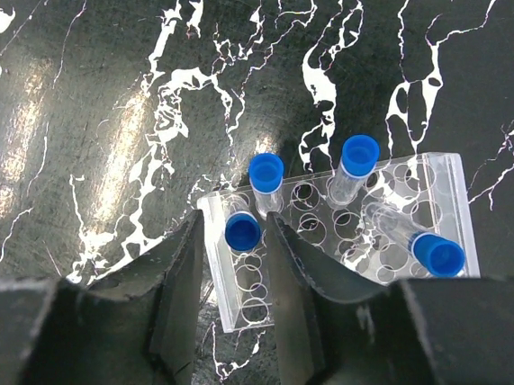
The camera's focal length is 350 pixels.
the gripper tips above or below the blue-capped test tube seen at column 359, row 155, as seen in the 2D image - below
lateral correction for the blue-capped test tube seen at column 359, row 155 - right
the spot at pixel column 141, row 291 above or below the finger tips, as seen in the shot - below
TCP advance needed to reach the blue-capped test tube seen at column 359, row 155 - 0.6 centimeters
